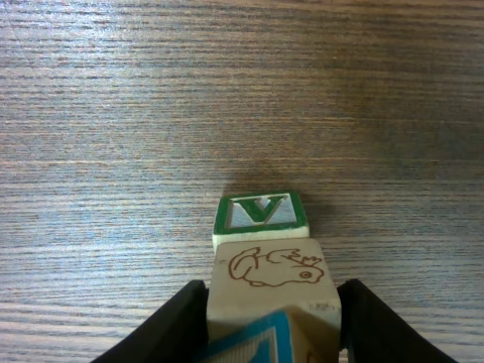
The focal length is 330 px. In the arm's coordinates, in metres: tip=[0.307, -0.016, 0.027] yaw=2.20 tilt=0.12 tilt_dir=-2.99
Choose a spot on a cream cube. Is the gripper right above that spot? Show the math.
Cream cube: pixel (272, 280)
Going straight down, the gripper lands at: (270, 229)
Error right in the image ~ 0.000 m
Error up in the image ~ 0.011 m (measured in the arm's xy plane; from this camera angle, the point appears below the landing spot)
Image right, in the arm's axes = (cos(yaw), sin(yaw)) = (cos(2.20), sin(2.20)) = (-0.589, 0.808)
Image up, in the arm's axes = (-sin(yaw), cos(yaw)) = (-0.808, -0.589)
Move = error right * image right + error up * image up = 0.000 * (-0.589, 0.808) + 0.011 * (-0.808, -0.589) = (-0.009, -0.006) m
New position = tip + move = (0.307, -0.016) + (-0.009, -0.006) = (0.298, -0.022) m
Length of the move = sqrt((-0.009)**2 + (-0.006)**2) = 0.011 m
Lined up (within 0.02 m)? 0.011 < 0.02, so yes
